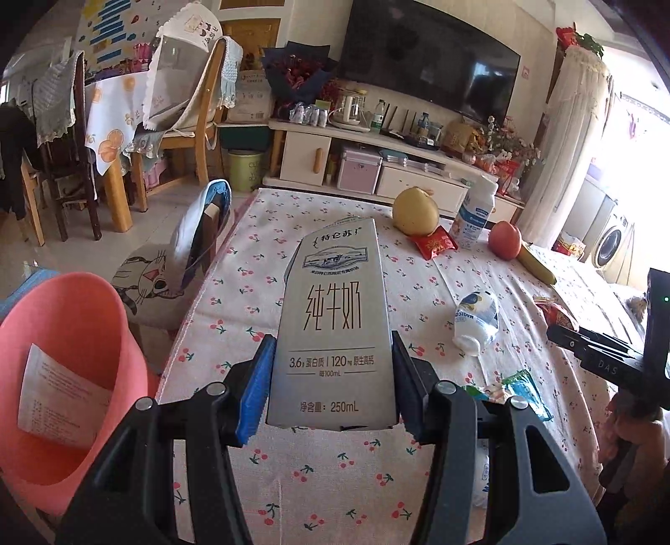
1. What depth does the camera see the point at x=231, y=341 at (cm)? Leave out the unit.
20.8
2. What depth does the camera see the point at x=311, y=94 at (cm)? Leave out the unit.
115.5
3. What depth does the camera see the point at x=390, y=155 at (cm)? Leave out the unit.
131.9
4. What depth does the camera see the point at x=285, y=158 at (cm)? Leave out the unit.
127.2
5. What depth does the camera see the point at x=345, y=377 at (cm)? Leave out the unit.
9.5
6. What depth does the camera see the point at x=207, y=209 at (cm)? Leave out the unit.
38.7
